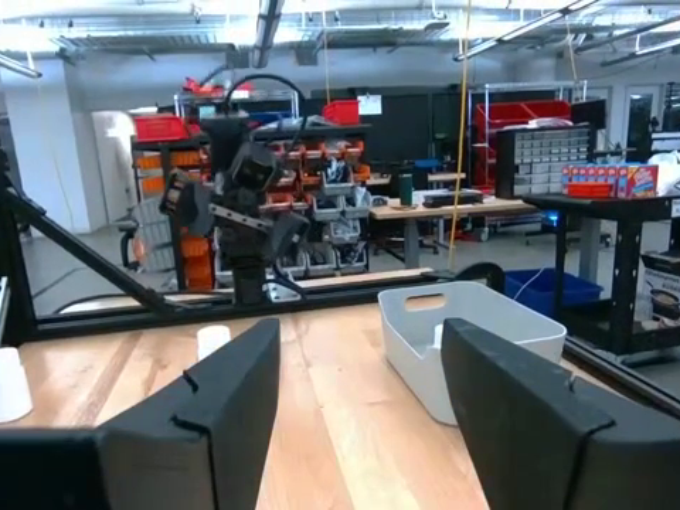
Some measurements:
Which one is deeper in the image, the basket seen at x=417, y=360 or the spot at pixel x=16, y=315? spot at pixel x=16, y=315
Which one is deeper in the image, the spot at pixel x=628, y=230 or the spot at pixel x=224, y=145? spot at pixel x=628, y=230
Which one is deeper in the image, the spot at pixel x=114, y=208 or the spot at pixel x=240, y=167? spot at pixel x=114, y=208
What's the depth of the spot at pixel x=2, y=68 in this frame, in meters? 4.46
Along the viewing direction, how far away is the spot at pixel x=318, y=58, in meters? 4.84
